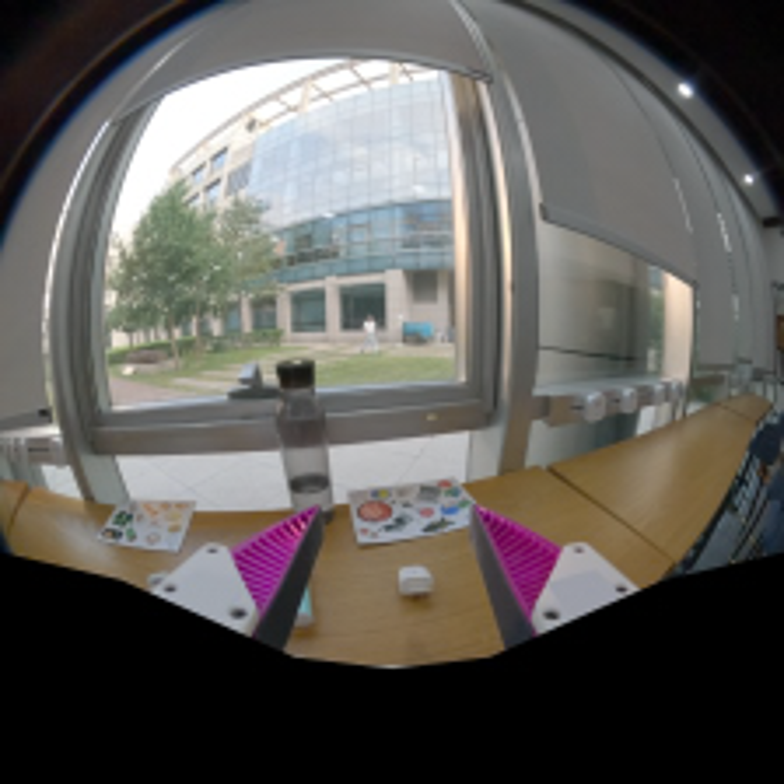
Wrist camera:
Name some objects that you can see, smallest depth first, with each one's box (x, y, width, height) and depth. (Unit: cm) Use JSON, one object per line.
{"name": "light blue object", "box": [294, 588, 21, 38], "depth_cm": 24.8}
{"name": "clear water bottle", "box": [276, 360, 56, 162], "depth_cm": 39.7}
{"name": "green tree", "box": [108, 182, 123, 182], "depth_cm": 44.7}
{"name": "sticker sheet", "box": [346, 480, 130, 66], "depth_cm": 47.4}
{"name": "green tree", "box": [214, 196, 62, 102], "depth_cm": 47.6}
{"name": "light blue object", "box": [402, 322, 32, 21], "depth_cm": 59.5}

